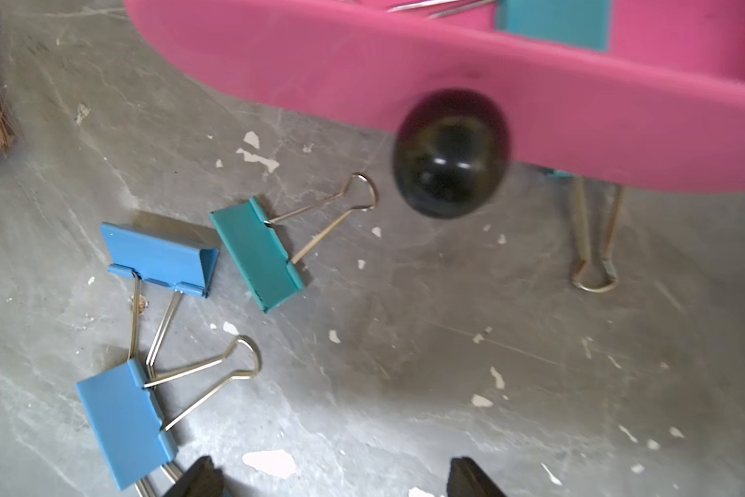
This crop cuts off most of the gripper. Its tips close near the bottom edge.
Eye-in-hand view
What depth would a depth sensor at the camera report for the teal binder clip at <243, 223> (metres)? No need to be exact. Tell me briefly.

About 0.16 m from the camera.

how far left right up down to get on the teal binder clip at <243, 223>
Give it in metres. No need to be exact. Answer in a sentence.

Move 0.04 m to the left and 0.04 m up to align with the teal binder clip at <243, 223>.

